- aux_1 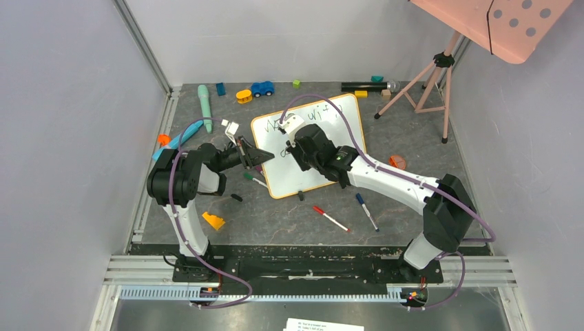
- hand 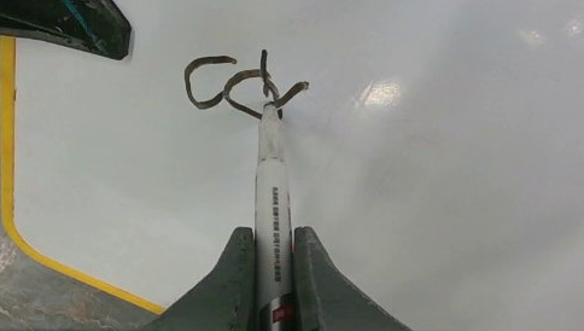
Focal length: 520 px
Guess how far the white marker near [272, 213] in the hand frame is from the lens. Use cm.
13.8 cm
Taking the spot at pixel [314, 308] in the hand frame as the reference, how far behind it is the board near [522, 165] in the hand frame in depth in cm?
8.7 cm
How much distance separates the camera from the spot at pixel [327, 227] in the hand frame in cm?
20.8 cm
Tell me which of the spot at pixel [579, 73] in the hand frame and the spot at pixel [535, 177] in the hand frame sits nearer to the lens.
the spot at pixel [579, 73] in the hand frame
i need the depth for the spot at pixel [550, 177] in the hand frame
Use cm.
17.2 cm
